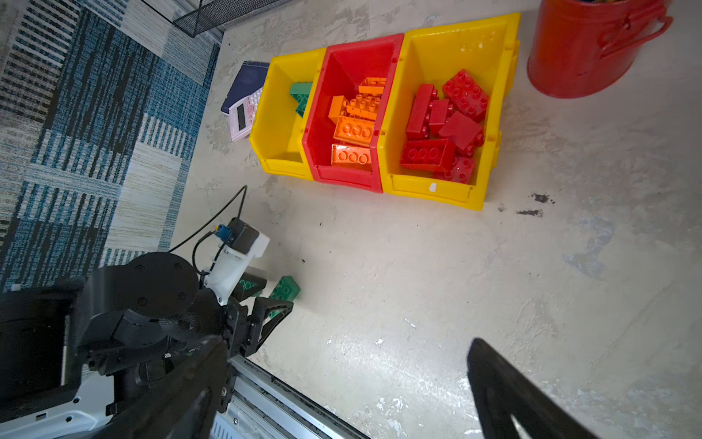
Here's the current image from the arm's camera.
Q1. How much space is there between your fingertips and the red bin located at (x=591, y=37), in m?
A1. About 0.302 metres.

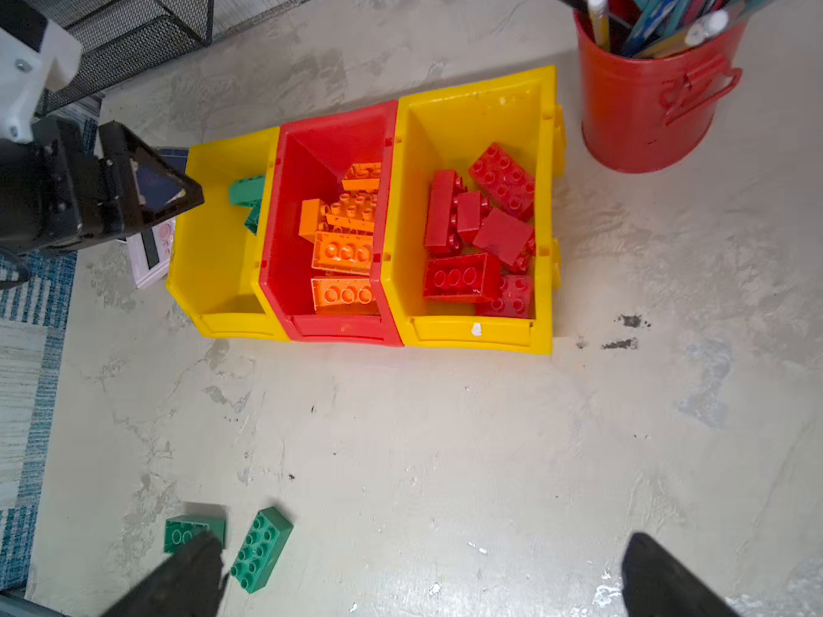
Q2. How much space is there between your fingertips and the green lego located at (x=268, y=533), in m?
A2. About 0.344 metres.

